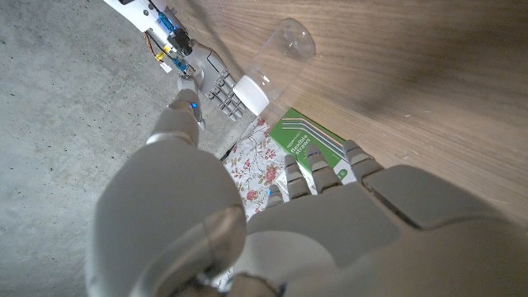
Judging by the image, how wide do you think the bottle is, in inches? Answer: 1.7
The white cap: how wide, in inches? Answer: 0.8
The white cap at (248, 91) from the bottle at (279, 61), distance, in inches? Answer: 1.5
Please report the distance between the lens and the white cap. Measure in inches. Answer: 7.0
